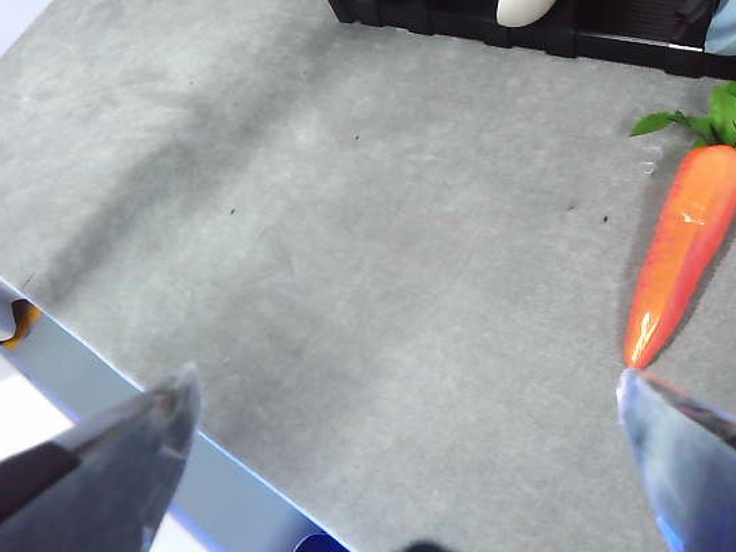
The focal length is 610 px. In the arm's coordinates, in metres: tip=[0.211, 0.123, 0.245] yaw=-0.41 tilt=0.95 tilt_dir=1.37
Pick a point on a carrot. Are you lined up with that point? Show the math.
Carrot: at (682, 250)
Going straight down, the gripper lands at: (533, 539)
Offset right in the picture ≈ 0.100 m
Offset up in the picture ≈ 0.141 m
Picture right, in the arm's axes = (cos(yaw), sin(yaw)) = (cos(-0.41), sin(-0.41)) = (0.917, -0.399)
Picture up, in the arm's axes = (-sin(yaw), cos(yaw)) = (0.399, 0.917)
Move = offset right * picture right + offset up * picture up = 0.100 * (0.917, -0.399) + 0.141 * (0.399, 0.917) = (0.148, 0.089) m
Goal = tip + move = (0.211, 0.123) + (0.148, 0.089) = (0.359, 0.212) m
Length of the move = sqrt(0.148^2 + 0.089^2) = 0.173 m
Lined up (within 0.02 m)? 0.173 >= 0.02, so no
